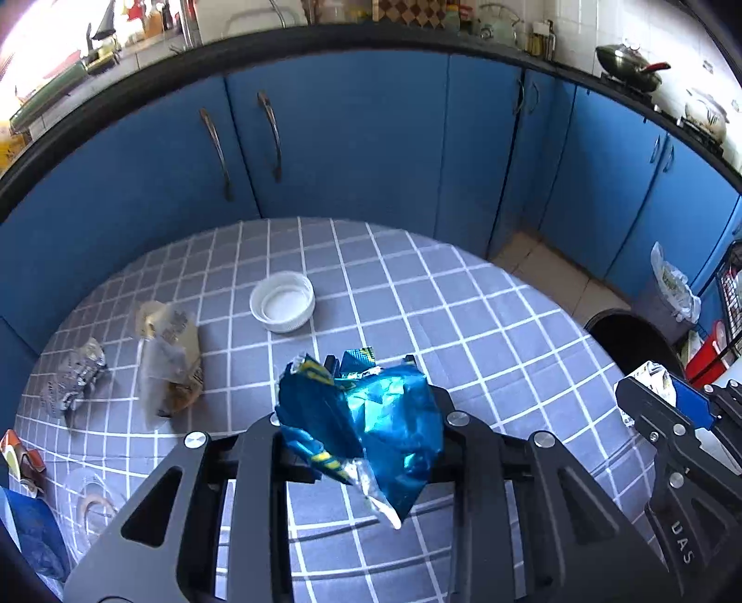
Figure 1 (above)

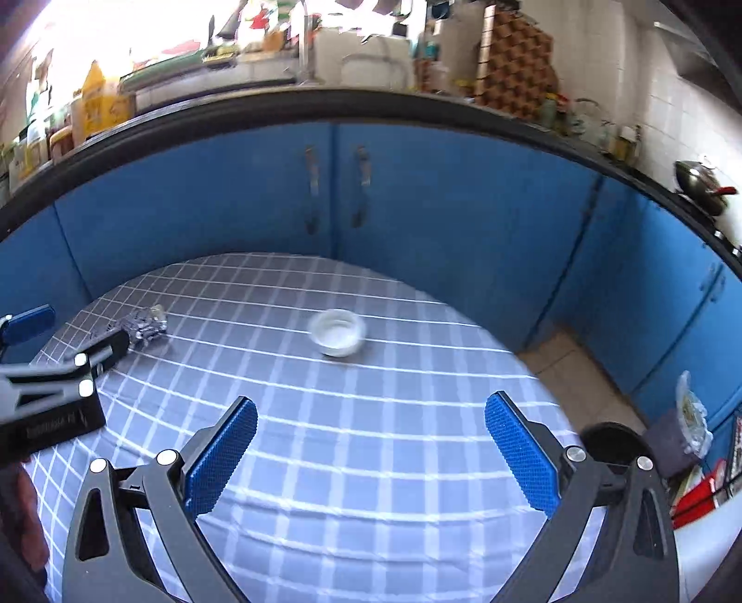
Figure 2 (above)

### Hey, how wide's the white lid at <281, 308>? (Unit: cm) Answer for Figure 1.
4.0 cm

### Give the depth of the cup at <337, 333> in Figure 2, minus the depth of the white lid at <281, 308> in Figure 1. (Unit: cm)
4.9 cm

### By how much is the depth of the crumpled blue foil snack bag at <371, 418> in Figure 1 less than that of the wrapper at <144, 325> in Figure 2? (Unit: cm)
12.2 cm

